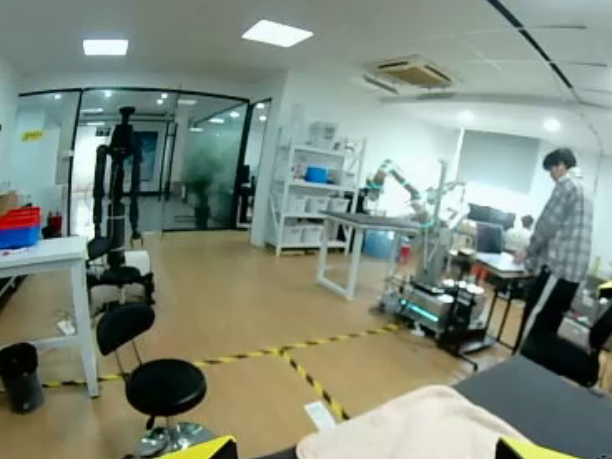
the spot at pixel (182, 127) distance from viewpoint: 4.44 m.
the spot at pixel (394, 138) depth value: 4.46 m.
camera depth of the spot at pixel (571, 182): 1.68 m.
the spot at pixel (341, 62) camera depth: 3.55 m.
